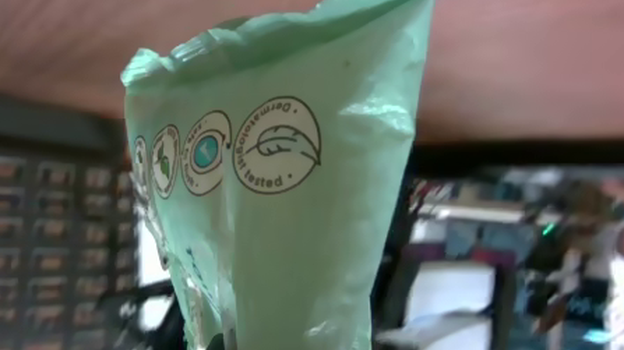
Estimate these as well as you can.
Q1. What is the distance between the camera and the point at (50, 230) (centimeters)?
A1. 33.5 centimeters

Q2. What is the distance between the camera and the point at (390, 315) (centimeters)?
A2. 39.9 centimeters

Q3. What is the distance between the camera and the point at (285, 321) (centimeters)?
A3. 6.9 centimeters

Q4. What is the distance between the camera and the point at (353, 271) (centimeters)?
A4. 6.9 centimeters

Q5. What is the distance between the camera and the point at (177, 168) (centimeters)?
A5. 9.1 centimeters

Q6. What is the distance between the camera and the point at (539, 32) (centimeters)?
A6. 14.2 centimeters

